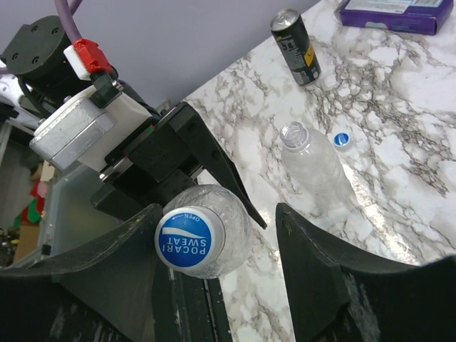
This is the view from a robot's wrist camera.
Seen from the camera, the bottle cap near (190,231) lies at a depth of 5 inches.
